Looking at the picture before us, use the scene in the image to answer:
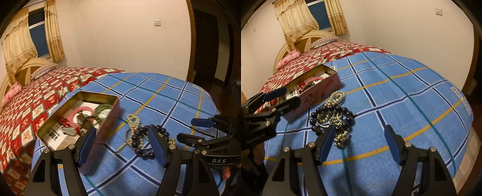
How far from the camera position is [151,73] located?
0.42 m

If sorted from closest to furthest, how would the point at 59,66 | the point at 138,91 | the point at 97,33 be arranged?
1. the point at 138,91
2. the point at 97,33
3. the point at 59,66

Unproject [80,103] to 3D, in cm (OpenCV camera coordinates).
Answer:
(-13.8, -0.2, 29.1)

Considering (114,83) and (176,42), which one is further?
(176,42)

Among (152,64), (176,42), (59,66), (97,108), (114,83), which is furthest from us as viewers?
(59,66)

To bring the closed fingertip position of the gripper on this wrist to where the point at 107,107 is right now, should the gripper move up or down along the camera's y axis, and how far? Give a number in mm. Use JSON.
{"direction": "up", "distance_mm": 24}

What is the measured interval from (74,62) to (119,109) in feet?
7.93

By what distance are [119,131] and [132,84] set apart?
21.5cm

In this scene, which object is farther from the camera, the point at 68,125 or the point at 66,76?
the point at 66,76

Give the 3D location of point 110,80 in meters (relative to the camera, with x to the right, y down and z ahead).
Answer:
(-0.047, -0.101, 0.396)

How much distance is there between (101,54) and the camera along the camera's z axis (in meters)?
1.60

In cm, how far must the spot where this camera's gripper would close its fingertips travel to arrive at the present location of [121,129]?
8.3

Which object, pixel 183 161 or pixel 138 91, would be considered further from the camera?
pixel 138 91

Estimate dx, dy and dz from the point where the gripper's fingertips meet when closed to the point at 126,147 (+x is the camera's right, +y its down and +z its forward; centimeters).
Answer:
(1.0, 5.3, 4.1)

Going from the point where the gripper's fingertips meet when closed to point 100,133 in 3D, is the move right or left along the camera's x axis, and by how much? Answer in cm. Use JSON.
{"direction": "left", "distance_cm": 3.9}

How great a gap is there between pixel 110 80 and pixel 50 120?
0.961ft

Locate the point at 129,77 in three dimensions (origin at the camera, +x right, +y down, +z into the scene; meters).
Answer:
(0.034, -0.119, 0.401)

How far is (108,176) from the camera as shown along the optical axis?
0.13m

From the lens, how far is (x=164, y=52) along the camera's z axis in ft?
3.21

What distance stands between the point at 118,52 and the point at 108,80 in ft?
4.03

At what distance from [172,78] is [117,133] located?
0.34 meters

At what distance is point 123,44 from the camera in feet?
4.04

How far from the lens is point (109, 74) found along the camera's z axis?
0.43 m

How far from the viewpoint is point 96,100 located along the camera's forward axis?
0.915 ft

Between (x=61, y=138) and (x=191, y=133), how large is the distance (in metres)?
0.32

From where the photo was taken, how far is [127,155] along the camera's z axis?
0.16 meters

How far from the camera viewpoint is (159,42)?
0.93 metres
